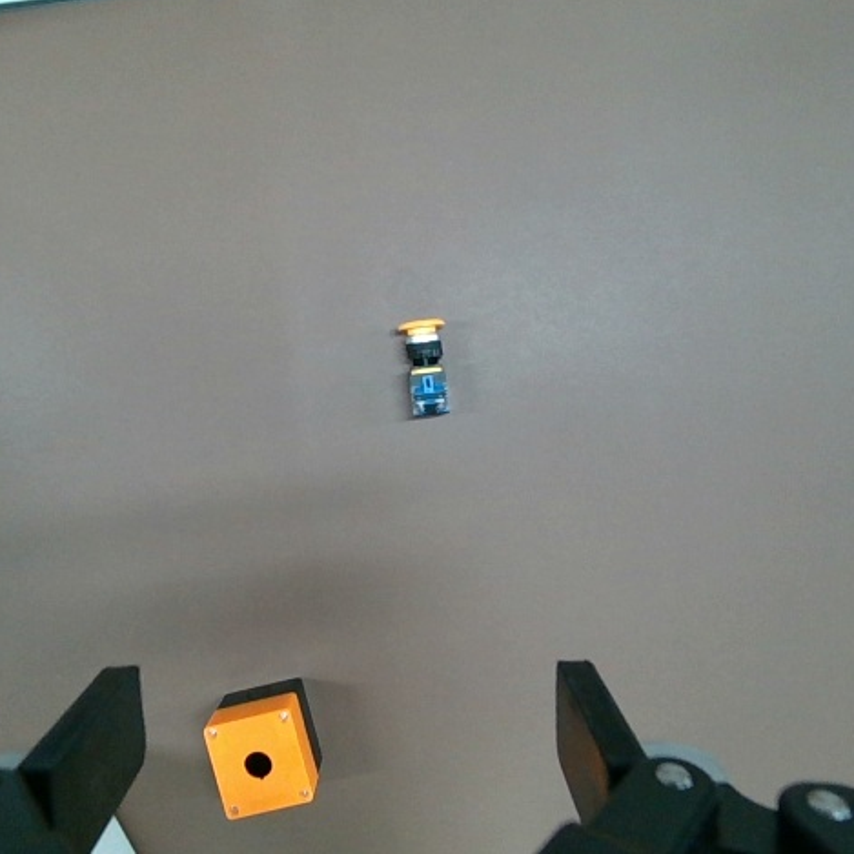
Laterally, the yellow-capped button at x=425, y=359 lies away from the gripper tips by 3.8 centimetres to the right.
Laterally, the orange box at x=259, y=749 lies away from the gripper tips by 9.3 centimetres to the left.
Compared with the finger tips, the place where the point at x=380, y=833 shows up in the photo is lower.
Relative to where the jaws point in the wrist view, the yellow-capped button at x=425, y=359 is 6.1 centimetres up.
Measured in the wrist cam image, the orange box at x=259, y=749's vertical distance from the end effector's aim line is 24.2 centimetres down.
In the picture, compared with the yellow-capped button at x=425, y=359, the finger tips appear lower.
